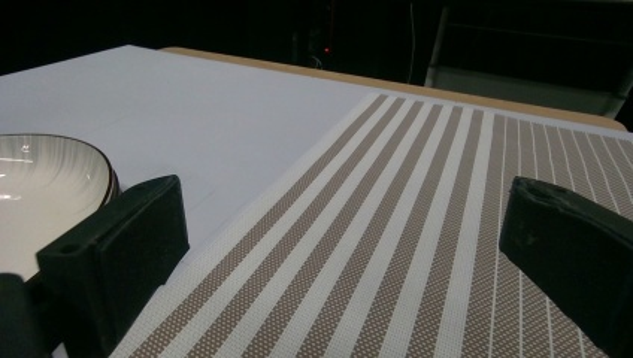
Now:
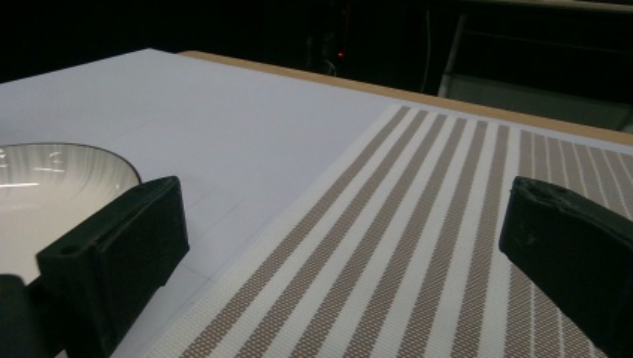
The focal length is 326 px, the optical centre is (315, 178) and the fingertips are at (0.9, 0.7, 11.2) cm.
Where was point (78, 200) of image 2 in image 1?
[49, 190]
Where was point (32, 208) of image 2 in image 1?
[2, 199]
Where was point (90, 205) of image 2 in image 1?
[61, 195]
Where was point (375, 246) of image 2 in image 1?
[340, 238]
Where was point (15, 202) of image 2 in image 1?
out of view
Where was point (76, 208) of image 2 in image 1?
[48, 198]
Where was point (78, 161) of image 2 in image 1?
[49, 152]
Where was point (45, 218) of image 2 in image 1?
[16, 209]
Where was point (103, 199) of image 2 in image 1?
[74, 188]
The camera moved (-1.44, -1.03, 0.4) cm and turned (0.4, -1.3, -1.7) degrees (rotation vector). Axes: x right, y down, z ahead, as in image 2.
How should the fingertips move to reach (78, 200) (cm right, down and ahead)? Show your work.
In image 1: (49, 190)
Lens distortion: small
Corrected for the turn = (49, 190) rotated by (-0.4, 1.3, 1.7) degrees = (61, 184)
Parallax in x = 61 − 78 = -17 px
Pixels from centre = 61 − 315 = -254 px
Depth = (focal length × move right − pixels from centre × move ahead) ÷ parallax = (326 × (-1.44) − (-254) × 0.4) ÷ (-17) = (-469.44 − (-101.6)) ÷ (-17) = -367.84 ÷ (-17) = 21.6 cm
Right of the camera ≈ -15.9 cm
Down from the camera ≈ 1.5 cm
Offset = (right, down, depth) − fingertips = (-15.9, 1.5, 21.6) − (0.9, 0.7, 11.2) = (-16.8, 0.8, 10.4) cm
Between the fingers? no
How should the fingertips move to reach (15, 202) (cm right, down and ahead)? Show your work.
In image 1: out of view, so can't triangulate
Depth ≈ 23.1 cm
Right of the camera ≈ -21.5 cm
Down from the camera ≈ 1.7 cm
Offset = (right, down, depth) − fingertips = (-21.5, 1.7, 23.1) − (0.9, 0.7, 11.2) = (-22.4, 1.0, 11.9) cm
Between the fingers? no
